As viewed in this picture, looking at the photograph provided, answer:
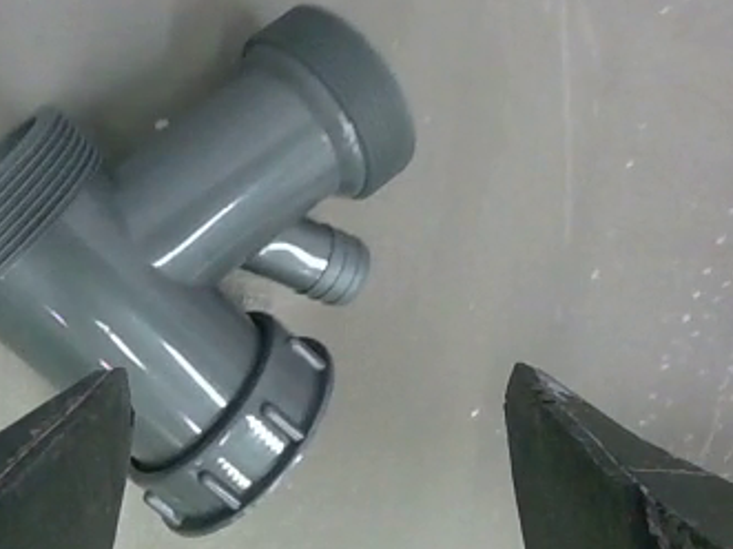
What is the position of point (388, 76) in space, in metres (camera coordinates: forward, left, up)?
(0.239, -0.006, 0.054)

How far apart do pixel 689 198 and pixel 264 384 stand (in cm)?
24.4

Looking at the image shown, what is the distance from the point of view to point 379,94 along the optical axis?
0.237 meters

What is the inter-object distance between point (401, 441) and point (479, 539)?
2.55 inches

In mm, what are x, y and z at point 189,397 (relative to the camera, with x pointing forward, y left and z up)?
(220, 46, -32)

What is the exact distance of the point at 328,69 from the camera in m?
0.231

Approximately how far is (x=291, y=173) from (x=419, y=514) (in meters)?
0.170

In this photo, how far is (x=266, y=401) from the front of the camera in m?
0.228

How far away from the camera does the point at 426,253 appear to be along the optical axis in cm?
32.2

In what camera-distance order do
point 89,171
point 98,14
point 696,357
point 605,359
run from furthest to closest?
1. point 696,357
2. point 605,359
3. point 98,14
4. point 89,171

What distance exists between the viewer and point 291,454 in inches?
8.98

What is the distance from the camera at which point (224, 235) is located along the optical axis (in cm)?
22.8

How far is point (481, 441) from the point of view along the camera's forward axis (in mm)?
353

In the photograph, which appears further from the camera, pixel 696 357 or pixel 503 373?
pixel 696 357

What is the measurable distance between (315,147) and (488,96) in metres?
0.112

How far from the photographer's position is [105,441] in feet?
0.435

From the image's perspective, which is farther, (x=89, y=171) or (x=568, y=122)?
(x=568, y=122)

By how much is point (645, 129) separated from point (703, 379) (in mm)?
128

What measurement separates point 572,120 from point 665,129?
5.4cm

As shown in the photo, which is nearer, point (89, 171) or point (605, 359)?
point (89, 171)

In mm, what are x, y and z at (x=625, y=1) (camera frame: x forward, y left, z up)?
(352, -103, 109)

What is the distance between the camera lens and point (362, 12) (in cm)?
29.1

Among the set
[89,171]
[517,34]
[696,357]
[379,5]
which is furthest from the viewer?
[696,357]
